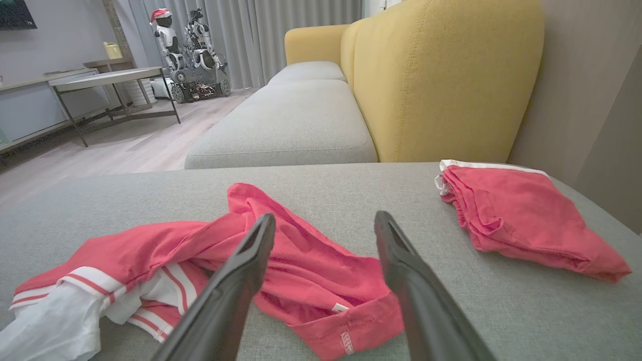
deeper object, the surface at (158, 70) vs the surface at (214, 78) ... The surface at (214, 78)
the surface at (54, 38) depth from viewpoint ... 2.18 m
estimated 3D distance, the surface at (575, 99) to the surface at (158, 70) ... 2.59 m
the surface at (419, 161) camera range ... 0.63 m
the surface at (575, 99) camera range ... 0.46 m
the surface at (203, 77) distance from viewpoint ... 3.10 m
